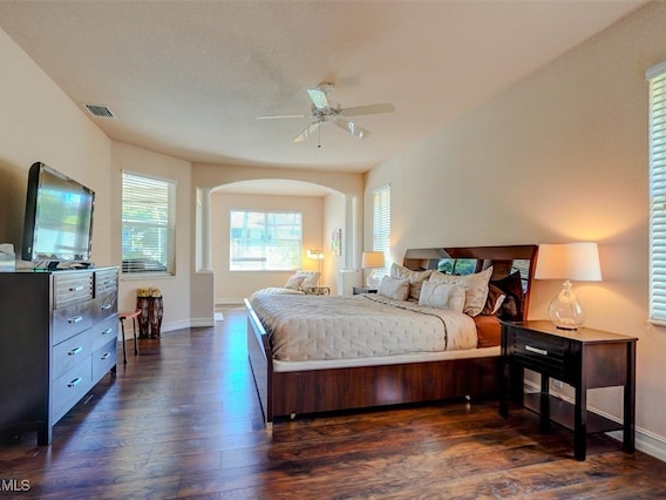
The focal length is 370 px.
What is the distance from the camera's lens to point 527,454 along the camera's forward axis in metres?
2.26

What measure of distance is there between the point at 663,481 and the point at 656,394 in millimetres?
494

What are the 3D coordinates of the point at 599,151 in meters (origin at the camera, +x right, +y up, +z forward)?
(1.87, 0.69, 2.64)

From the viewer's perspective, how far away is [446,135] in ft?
14.5

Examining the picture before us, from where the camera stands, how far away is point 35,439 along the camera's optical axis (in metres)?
2.34

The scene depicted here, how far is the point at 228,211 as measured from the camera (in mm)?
8974

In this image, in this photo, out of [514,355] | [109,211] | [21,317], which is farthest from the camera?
[109,211]

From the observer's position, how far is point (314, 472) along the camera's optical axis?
2031mm

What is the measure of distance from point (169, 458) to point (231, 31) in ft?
9.04

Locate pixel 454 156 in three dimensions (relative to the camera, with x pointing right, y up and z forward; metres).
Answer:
(1.40, 1.08, 4.28)

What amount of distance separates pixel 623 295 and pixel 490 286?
42.5 inches

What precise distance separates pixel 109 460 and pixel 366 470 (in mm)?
1482

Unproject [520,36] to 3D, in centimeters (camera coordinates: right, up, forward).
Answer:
(132, 150, 263)

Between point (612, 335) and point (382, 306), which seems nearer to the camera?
point (612, 335)

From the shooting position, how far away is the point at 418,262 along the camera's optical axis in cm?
489

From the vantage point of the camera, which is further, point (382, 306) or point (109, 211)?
point (109, 211)

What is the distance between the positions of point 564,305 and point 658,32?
1.77 m

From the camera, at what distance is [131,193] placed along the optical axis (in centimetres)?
522

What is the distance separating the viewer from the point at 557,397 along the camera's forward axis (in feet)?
9.68

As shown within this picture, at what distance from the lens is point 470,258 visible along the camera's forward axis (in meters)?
3.86

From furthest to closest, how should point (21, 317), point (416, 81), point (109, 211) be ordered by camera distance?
point (109, 211)
point (416, 81)
point (21, 317)

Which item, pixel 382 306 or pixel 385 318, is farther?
pixel 382 306

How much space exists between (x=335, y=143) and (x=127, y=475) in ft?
14.0
